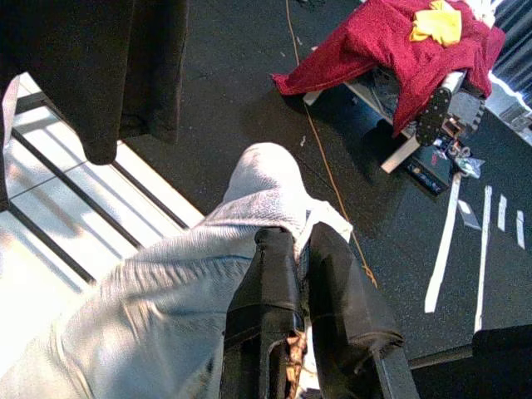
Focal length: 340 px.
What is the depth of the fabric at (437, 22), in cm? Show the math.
Physical span ≈ 17.1 cm
Endpoints: (413, 18), (460, 26)
Span in the image = √((460 - 413)² + (26 - 18)²) = 48 px
Distance = focal length × physical span / span in the image = 340 × 17.1 / 48 = 121.1 cm
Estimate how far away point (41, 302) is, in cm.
69.0
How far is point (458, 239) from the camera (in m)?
1.348
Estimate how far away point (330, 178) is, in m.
1.215
